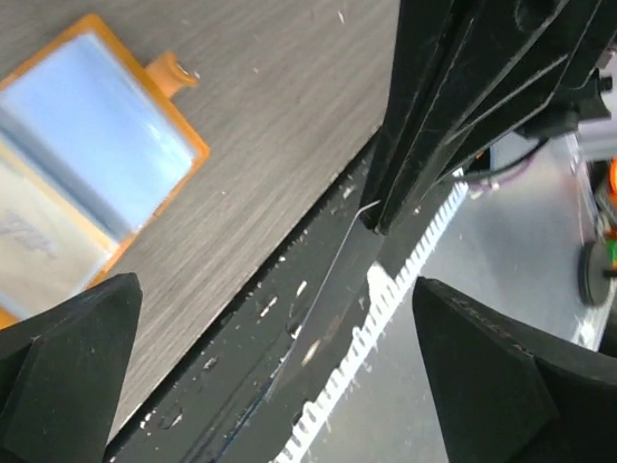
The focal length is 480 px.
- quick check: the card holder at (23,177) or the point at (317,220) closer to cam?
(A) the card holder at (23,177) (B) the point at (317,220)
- (A)
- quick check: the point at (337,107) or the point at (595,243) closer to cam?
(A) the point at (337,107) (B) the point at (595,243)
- (A)
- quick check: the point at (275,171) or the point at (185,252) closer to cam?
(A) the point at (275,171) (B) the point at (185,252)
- (B)
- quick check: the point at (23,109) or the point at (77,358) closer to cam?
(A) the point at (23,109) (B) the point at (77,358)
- (B)
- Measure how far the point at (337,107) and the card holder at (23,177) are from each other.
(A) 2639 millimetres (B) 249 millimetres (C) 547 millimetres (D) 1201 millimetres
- (B)
